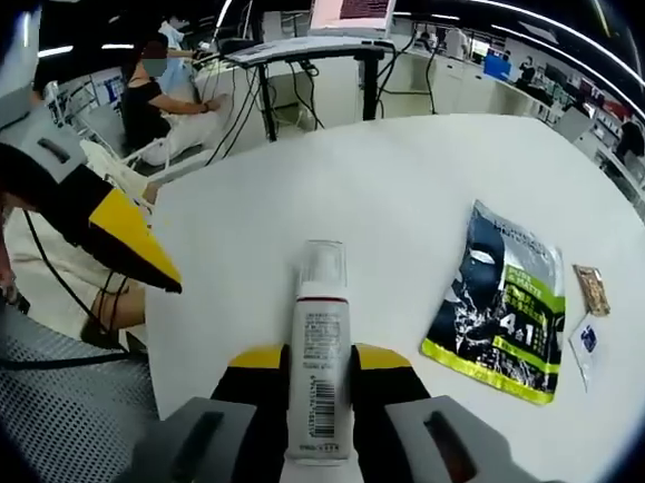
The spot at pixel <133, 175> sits 42.2cm from the camera.
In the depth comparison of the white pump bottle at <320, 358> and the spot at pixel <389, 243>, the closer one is the white pump bottle at <320, 358>.
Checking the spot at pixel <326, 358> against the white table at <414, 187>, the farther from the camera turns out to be the white table at <414, 187>.
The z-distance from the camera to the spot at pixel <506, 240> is 16.2cm.
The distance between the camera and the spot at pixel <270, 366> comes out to 8.2cm.
